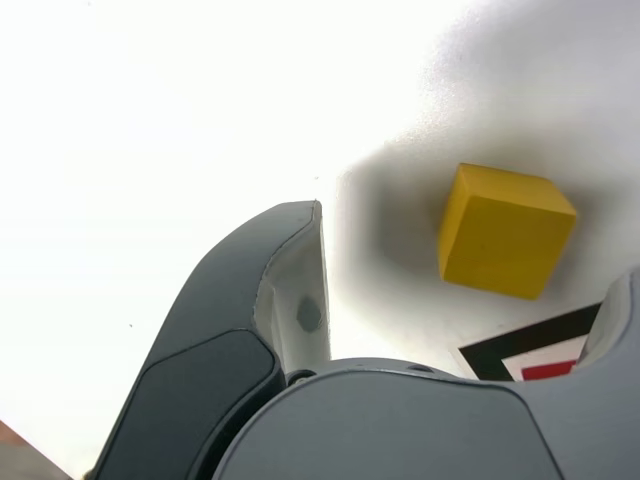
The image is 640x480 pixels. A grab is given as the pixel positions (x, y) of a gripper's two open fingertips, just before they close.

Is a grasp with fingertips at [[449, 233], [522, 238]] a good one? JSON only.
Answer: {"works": false, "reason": "too_narrow"}

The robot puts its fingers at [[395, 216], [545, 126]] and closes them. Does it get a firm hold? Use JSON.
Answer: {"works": false, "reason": "slips"}

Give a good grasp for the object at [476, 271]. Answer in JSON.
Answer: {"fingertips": [[406, 212], [591, 215]]}

